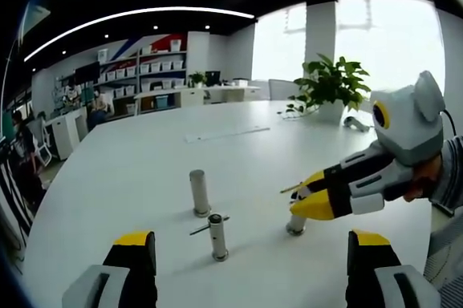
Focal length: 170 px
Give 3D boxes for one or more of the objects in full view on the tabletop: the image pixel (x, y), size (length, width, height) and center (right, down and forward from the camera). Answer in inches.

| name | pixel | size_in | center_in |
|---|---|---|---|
| silver metal cylinder | [220, 253] | [0.6, 0.5, 2.5] | [-0.5, 3.4, 5.9] |

